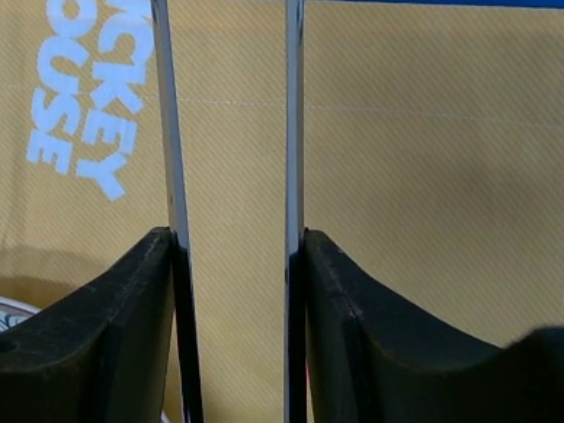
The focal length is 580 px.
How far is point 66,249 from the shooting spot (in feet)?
0.898

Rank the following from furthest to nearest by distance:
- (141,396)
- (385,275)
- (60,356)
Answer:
(385,275) > (141,396) > (60,356)

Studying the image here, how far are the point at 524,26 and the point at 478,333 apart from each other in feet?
0.416

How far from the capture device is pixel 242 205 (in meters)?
0.255

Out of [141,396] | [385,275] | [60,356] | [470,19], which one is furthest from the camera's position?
[385,275]

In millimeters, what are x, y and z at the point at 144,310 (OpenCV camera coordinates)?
(-24, 17, 101)

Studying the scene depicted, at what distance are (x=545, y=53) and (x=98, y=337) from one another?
0.683ft

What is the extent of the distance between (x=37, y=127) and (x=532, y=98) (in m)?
0.216

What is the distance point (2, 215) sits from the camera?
27.4cm

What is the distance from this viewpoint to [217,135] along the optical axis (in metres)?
0.249

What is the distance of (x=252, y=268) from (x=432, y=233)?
0.261ft

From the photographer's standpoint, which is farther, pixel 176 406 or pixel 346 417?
pixel 176 406

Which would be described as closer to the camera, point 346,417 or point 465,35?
point 346,417

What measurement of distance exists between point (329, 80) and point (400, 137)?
37 millimetres

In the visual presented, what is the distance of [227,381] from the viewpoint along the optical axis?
0.277 metres

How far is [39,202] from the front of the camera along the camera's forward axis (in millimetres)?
269

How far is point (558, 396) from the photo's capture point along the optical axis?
0.034 m

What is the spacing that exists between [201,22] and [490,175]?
13.5 centimetres

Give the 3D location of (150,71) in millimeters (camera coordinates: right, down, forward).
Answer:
(-58, -62, 246)

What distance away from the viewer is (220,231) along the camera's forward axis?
260 millimetres

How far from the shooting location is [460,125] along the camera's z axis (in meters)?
0.234

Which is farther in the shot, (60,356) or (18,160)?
(18,160)

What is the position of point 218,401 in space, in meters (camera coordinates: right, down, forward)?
(-0.031, 0.091, 0.281)
